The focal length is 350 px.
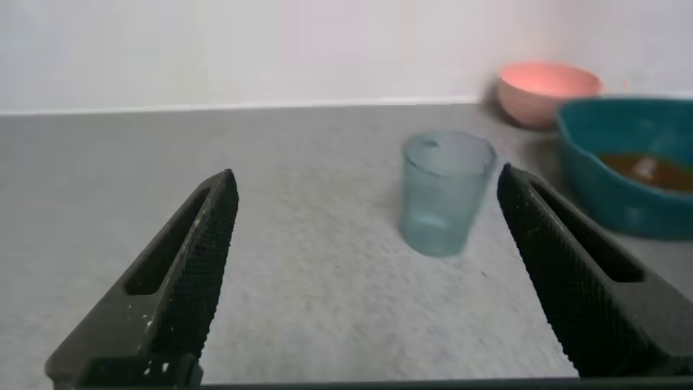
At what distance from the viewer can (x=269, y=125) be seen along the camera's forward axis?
60.8 cm

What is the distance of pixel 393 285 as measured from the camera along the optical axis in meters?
0.336

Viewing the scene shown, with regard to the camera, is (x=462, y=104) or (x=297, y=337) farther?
(x=462, y=104)

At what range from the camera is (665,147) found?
460 mm

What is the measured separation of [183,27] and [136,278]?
2.103ft

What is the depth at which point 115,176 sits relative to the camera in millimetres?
501

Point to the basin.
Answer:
(606, 163)

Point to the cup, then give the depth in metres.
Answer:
(444, 194), 0.315 metres

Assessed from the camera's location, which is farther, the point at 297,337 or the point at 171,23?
the point at 171,23

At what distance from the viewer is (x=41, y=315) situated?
320mm

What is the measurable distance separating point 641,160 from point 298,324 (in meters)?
0.491

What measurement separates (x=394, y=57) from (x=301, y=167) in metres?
0.279

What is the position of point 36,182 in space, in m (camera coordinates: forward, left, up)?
(0.493, 0.433, 0.016)

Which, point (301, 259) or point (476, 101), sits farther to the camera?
point (476, 101)

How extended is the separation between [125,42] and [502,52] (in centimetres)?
66.6

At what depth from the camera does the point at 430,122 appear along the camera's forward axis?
596 mm

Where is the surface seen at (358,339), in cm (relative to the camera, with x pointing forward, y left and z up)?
(29.3, -1.6, -12.3)

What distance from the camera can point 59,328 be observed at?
309 millimetres

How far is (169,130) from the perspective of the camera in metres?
0.605
